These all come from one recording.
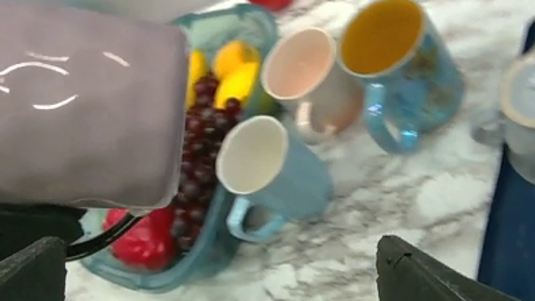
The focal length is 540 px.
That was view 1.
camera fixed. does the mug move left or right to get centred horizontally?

left

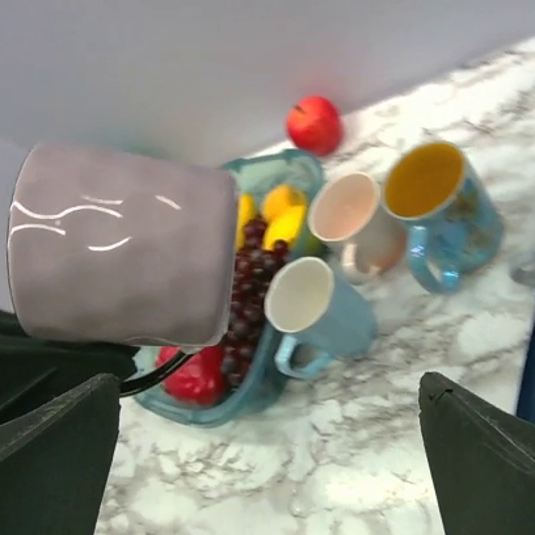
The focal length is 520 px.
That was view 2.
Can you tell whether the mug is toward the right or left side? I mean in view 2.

right

